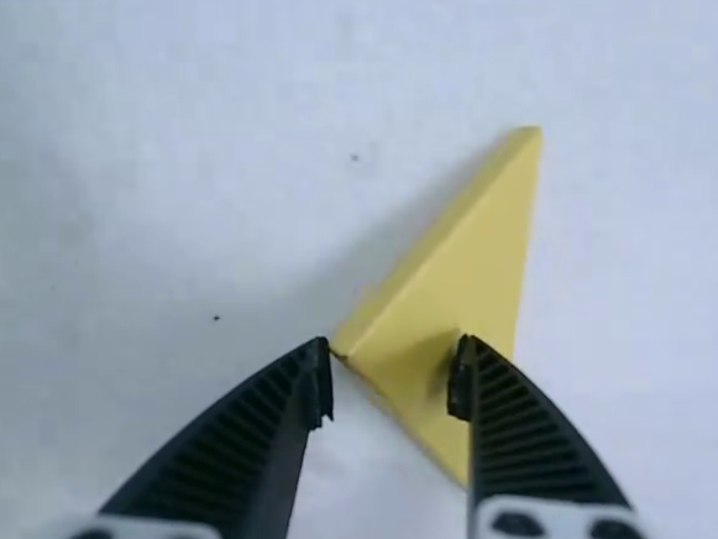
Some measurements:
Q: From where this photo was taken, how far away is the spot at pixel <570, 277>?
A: 16.1 cm.
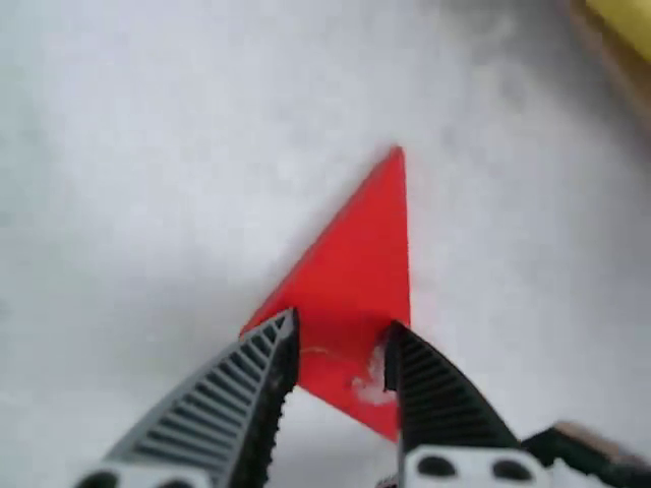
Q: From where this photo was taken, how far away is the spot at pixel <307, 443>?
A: 14.5 cm.
